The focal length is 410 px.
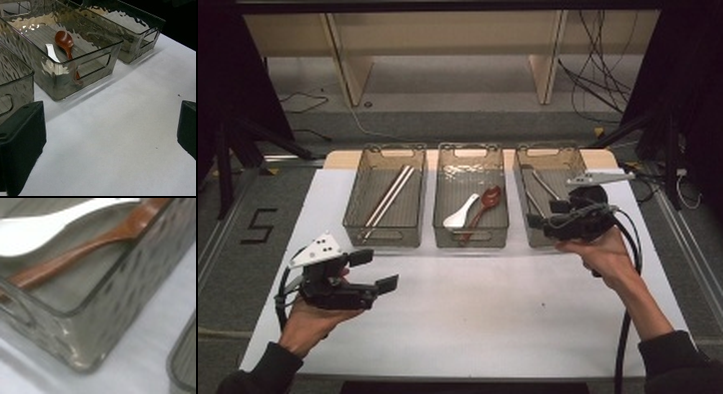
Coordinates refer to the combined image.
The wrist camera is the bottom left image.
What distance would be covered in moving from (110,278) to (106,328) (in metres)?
0.044

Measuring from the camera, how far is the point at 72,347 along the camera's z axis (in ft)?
0.758

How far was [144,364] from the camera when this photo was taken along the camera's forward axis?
26.4 centimetres

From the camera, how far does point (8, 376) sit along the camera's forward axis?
0.267 m

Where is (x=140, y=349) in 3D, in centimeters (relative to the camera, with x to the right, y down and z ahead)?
(2.7, 3.4, 27.0)

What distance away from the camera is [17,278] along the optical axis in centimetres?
29.9

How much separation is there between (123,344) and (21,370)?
0.069m

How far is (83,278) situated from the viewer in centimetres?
30.3

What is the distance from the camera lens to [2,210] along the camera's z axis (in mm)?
337

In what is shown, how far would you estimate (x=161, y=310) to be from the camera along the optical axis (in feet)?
0.931

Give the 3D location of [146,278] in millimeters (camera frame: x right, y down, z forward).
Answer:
(29, -11, 257)

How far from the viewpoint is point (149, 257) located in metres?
0.247

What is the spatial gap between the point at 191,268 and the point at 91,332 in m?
0.109

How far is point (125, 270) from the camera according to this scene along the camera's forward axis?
0.225m

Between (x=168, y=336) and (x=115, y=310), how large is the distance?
5.1 cm

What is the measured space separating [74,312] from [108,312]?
0.036 m

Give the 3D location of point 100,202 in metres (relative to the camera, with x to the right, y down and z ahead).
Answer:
(0.002, -0.074, 0.323)
